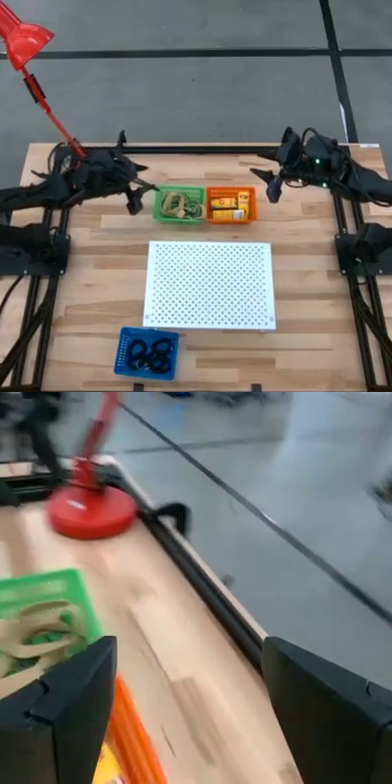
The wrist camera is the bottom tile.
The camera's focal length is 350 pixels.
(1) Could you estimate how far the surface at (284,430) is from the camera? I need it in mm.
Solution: Around 4083mm.
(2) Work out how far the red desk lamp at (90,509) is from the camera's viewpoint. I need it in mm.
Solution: Roughly 566mm.
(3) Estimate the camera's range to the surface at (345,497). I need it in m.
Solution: Estimated at 2.940m.
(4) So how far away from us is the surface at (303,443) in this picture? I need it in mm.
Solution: 3804mm from the camera.
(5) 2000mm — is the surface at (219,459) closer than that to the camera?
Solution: No.
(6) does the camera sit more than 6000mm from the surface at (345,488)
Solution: No.
